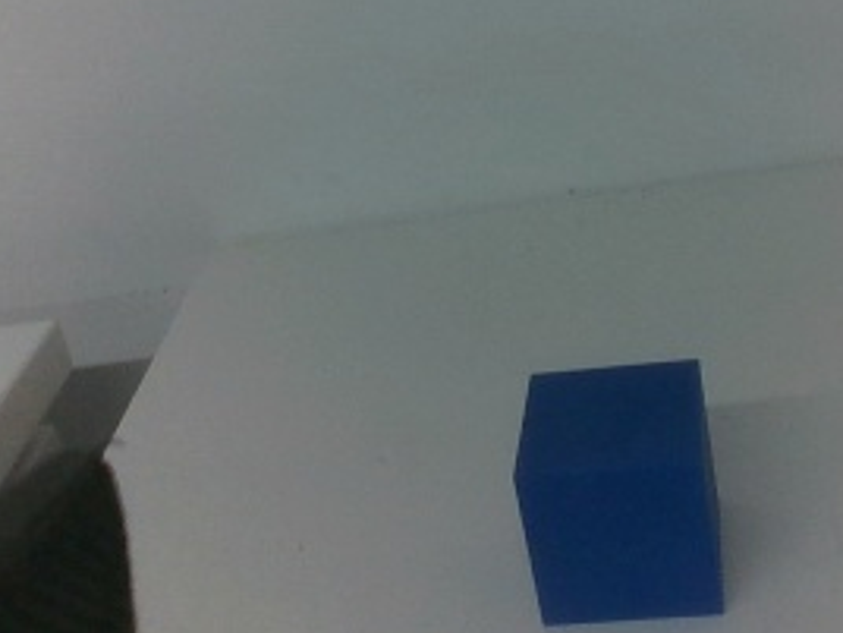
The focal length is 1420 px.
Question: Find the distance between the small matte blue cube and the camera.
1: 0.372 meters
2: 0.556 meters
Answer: 1

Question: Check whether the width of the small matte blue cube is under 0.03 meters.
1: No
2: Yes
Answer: 1

